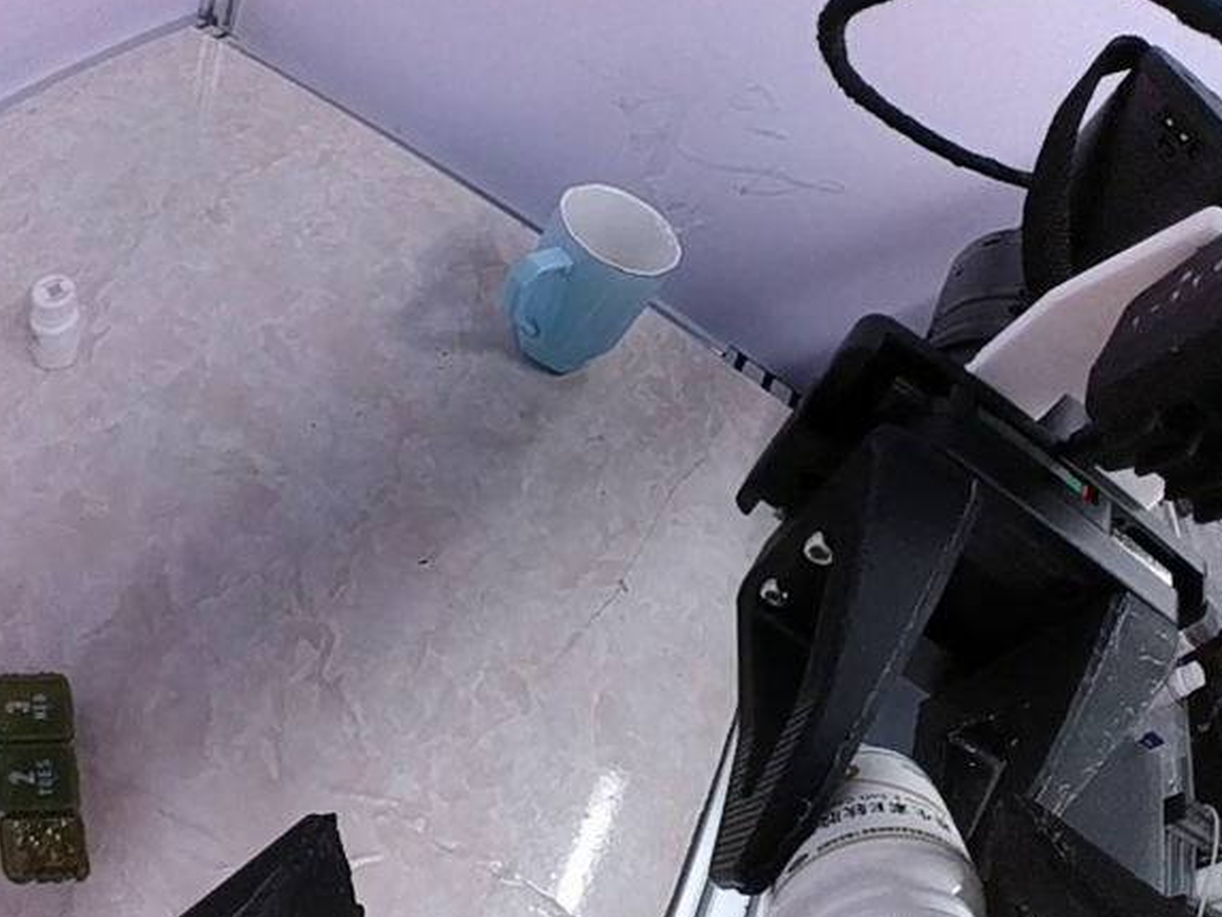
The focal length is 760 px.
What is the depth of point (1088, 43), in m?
0.416
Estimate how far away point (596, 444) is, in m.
0.494
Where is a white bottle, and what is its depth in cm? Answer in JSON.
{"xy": [877, 907], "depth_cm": 8.3}
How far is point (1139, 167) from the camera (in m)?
0.141
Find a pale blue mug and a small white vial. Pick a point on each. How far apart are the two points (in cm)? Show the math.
Pale blue mug: at (602, 261), depth ≈ 41.5 cm
Small white vial: at (56, 320), depth ≈ 30.1 cm
Offset in the image plane ≈ 28.8 cm
Depth offset = 41.5 - 30.1 = 11.4 cm
Distance = √(offset in the image plane² + depth offset²) = √(28.8² + 11.4²) = 31.0 cm
